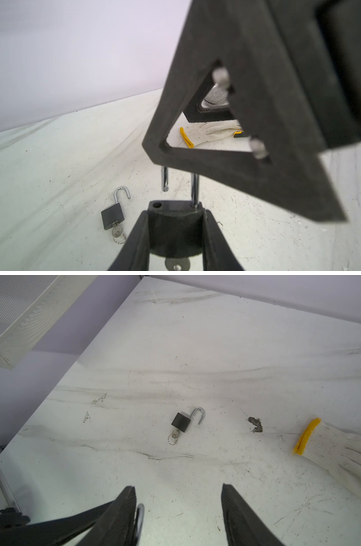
For alignment with the white glove @ x=347, y=456, the direction of travel is right.
In the pointing direction, the distance still to close between the jaws and the white glove @ x=347, y=456 is 0.108 meters.
